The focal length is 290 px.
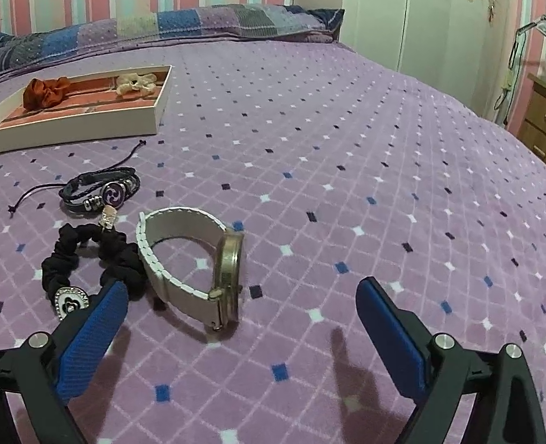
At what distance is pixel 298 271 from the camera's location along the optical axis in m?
0.16

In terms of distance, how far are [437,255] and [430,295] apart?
0.04m

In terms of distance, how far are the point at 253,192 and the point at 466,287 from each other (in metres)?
0.17

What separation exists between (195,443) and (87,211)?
0.575ft

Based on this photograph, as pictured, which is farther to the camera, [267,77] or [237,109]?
[267,77]

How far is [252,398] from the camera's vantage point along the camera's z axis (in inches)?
4.20

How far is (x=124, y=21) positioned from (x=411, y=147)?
1.11 m

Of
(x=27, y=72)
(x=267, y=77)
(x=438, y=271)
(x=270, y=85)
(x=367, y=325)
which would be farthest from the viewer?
(x=27, y=72)

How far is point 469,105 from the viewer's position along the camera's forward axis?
63.43 inches

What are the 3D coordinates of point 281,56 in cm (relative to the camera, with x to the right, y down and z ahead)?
(3.6, -46.6, 71.7)

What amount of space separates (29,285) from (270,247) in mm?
156

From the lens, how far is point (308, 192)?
0.738 feet

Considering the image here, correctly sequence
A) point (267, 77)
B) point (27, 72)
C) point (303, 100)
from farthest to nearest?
point (27, 72), point (267, 77), point (303, 100)

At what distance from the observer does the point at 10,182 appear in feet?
0.66

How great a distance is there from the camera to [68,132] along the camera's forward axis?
26.2 centimetres

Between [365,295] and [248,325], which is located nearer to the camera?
[365,295]

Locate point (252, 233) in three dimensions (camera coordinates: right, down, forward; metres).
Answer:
(-0.013, 0.008, 0.186)

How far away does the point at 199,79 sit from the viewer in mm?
473

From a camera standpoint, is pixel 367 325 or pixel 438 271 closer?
pixel 367 325

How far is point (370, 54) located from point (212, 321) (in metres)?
1.49

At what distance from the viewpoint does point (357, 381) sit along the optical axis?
11.4 centimetres

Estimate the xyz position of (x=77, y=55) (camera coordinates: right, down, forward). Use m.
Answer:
(-0.711, -0.615, 0.744)

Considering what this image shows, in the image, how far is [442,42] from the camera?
4.078 feet
